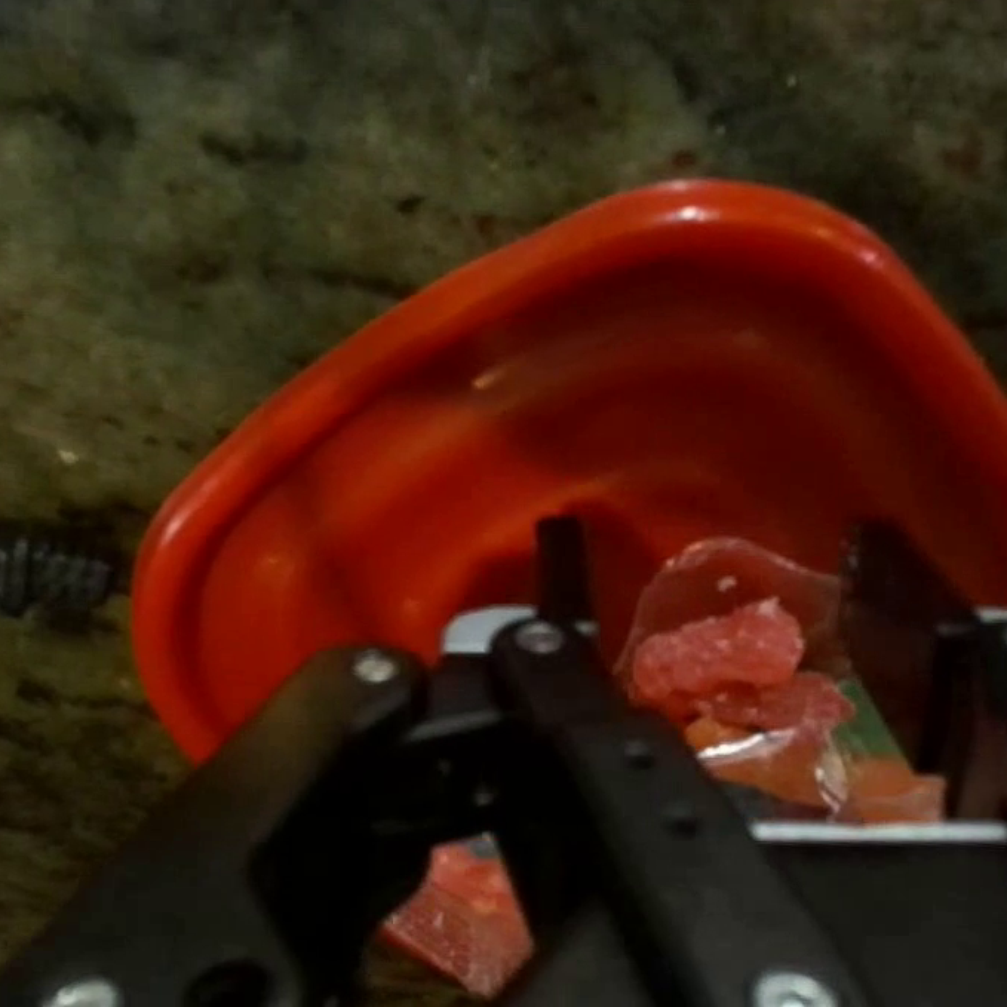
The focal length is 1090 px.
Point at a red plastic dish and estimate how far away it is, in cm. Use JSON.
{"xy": [687, 374], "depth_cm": 17.3}
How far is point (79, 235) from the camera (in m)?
0.171
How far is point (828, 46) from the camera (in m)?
0.157
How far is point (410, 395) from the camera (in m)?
0.171
